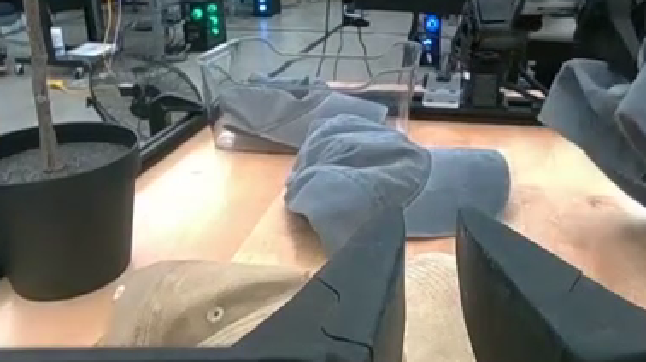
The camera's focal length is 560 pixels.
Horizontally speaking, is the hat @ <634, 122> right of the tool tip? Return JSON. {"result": true}
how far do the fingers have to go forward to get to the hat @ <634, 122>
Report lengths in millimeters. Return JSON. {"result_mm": 258}
